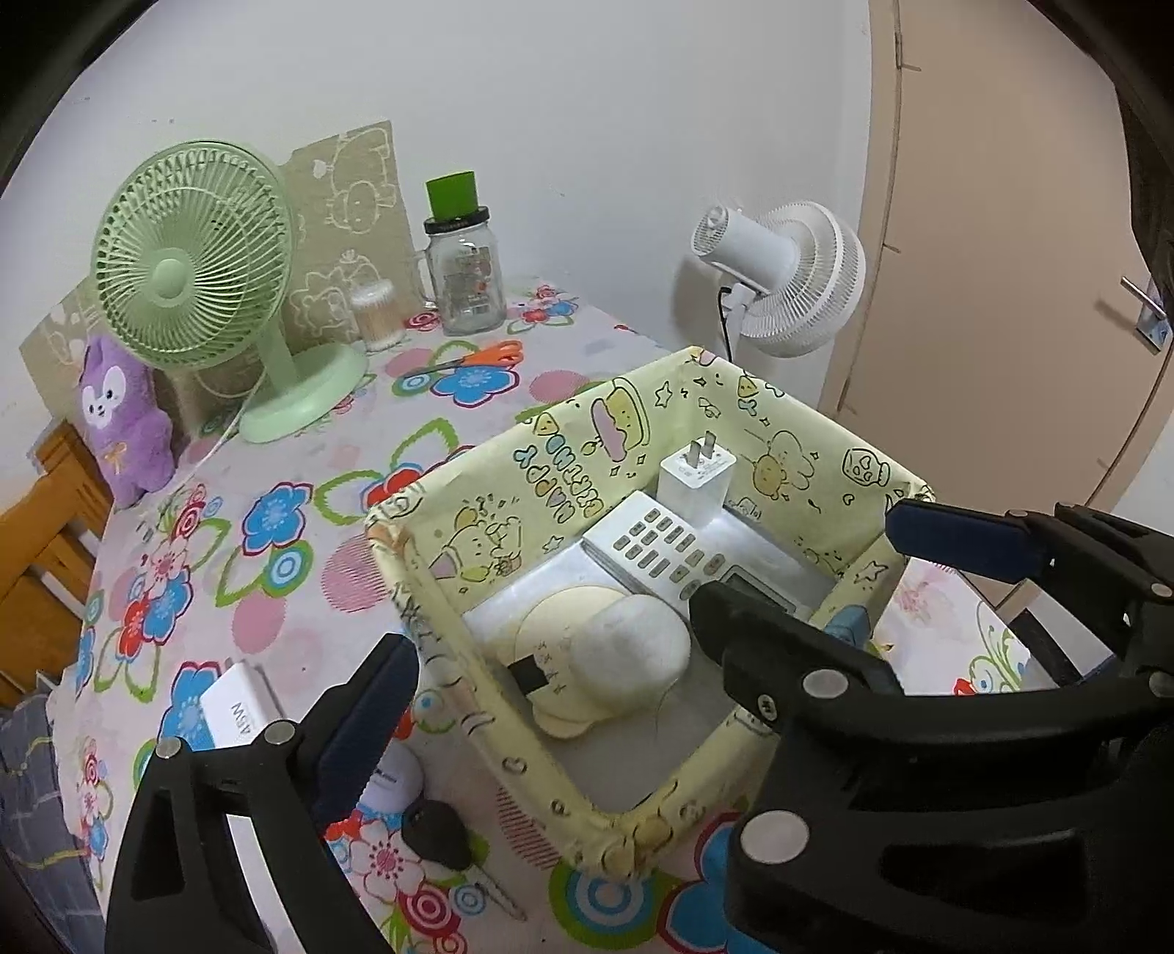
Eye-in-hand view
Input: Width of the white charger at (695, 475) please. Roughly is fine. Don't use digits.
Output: Five centimetres
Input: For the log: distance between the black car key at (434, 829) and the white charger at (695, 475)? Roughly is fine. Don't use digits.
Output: Twenty-two centimetres
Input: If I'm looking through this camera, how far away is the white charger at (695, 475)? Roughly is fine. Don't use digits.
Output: Twenty-three centimetres
